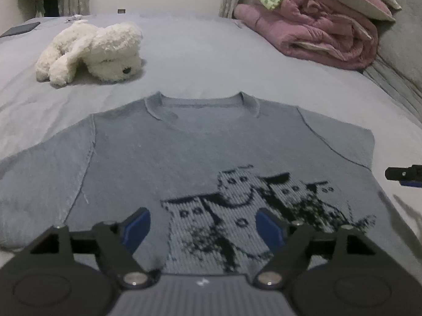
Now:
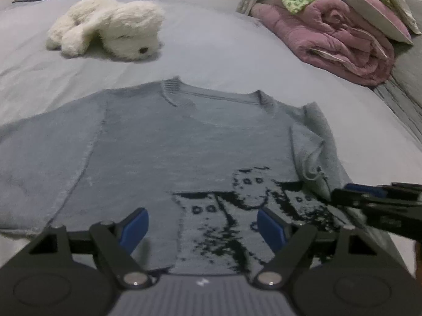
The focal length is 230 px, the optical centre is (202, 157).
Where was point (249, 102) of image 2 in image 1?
[231, 105]
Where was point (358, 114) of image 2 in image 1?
[346, 99]
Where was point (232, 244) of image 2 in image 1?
[219, 241]
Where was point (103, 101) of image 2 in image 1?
[92, 124]
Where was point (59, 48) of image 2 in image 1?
[48, 79]
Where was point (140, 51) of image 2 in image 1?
[123, 72]
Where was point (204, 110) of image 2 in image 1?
[187, 119]
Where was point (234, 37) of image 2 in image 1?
[215, 43]
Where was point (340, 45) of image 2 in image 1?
[322, 34]
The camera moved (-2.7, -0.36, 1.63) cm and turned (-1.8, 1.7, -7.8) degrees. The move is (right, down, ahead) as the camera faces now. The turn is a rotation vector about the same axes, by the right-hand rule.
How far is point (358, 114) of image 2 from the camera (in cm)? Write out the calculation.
Same point in image 1: (346, 99)
Lens distortion: too large to triangulate
Depth ~ 52.1 cm
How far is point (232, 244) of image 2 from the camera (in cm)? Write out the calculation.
Same point in image 1: (219, 241)
Lens distortion: too large to triangulate
Depth ~ 19.2 cm
